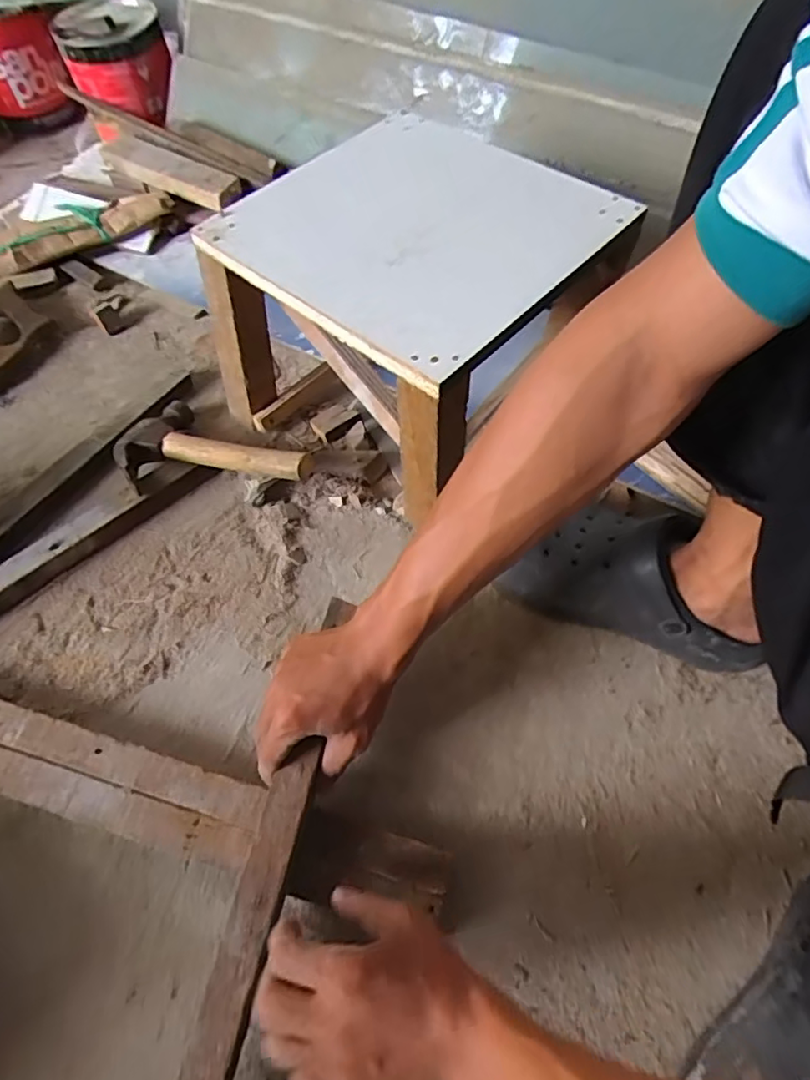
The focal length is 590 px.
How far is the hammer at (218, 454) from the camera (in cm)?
59.4
